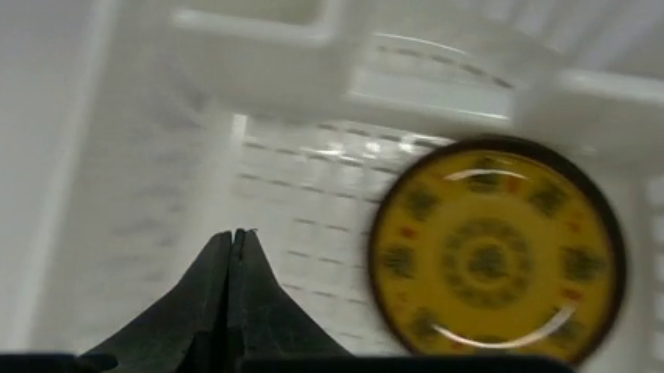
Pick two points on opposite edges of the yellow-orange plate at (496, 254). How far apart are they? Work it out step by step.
Actual size ≈ 14.2 cm
Opposite edges: (368, 240), (624, 255)
Size in pixels = √((624 − 368)² + (255 − 240)²) = 256 px
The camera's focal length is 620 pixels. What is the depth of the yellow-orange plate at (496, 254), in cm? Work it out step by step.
Distance = focal length × actual size / size in pixels = 620 × 14.2 / 256 = 34.4 cm
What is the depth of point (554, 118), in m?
0.340
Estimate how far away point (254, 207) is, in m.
0.416
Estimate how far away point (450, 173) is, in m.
0.369
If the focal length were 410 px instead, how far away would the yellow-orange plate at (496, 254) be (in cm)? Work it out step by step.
Distance = focal length × actual size / size in pixels = 410 × 14.2 / 256 = 22.7 cm
